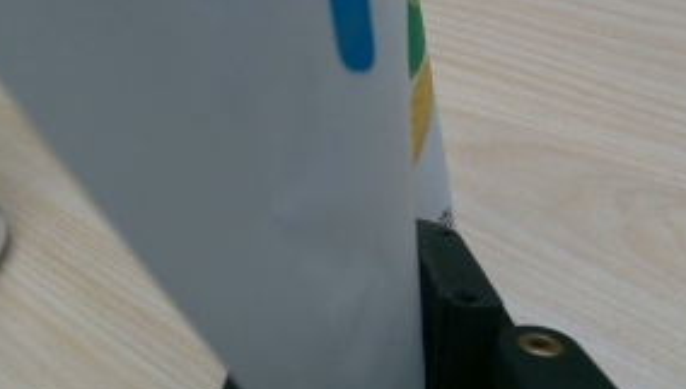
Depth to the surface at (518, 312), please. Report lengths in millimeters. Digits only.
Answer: 137
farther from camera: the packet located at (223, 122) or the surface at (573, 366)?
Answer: surface at (573, 366)
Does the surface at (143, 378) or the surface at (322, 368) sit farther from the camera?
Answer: surface at (143, 378)
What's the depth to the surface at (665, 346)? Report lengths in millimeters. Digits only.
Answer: 130
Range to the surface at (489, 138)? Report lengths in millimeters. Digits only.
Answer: 179
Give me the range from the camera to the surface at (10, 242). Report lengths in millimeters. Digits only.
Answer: 164
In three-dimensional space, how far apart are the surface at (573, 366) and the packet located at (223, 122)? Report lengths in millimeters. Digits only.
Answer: 54
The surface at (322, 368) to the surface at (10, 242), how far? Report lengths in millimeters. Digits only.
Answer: 149
